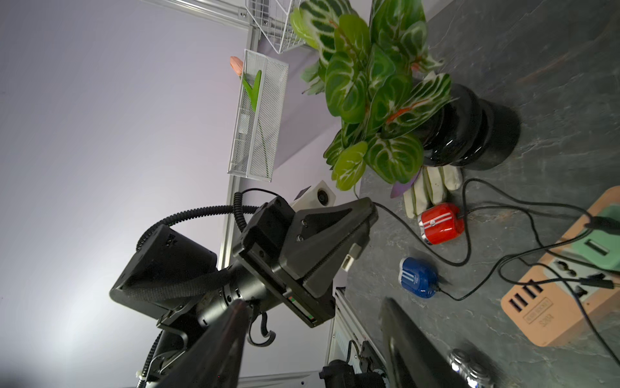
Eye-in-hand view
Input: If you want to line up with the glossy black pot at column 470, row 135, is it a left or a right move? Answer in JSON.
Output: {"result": "right"}
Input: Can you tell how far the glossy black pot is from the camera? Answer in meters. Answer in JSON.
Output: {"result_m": 0.262}
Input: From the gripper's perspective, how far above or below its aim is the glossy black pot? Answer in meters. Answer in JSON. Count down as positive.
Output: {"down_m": -0.024}
